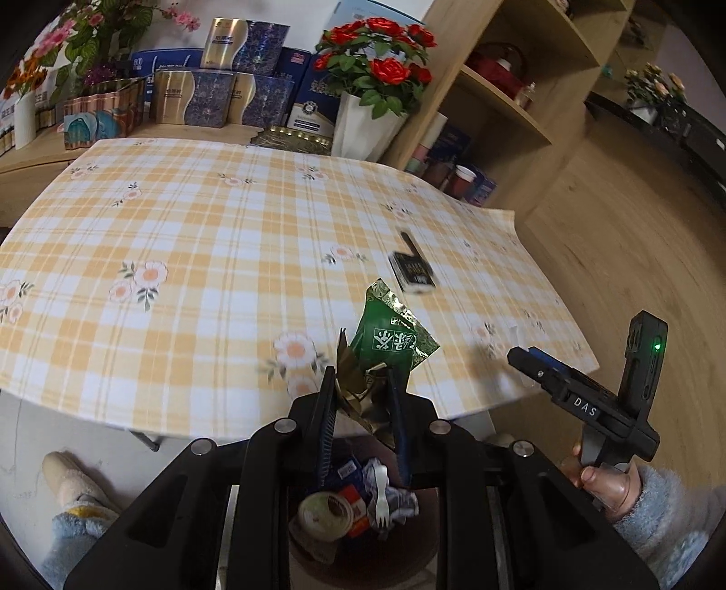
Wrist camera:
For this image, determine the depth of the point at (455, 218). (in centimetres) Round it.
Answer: 63cm.
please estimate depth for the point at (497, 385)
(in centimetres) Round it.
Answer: It's 32cm away.
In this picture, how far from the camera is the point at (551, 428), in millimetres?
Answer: The camera is 678mm from the point at (551, 428).
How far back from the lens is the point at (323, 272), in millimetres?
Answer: About 330mm from the camera.
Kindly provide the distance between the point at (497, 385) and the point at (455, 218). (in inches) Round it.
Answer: The distance is about 17in.
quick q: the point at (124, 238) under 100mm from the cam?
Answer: no
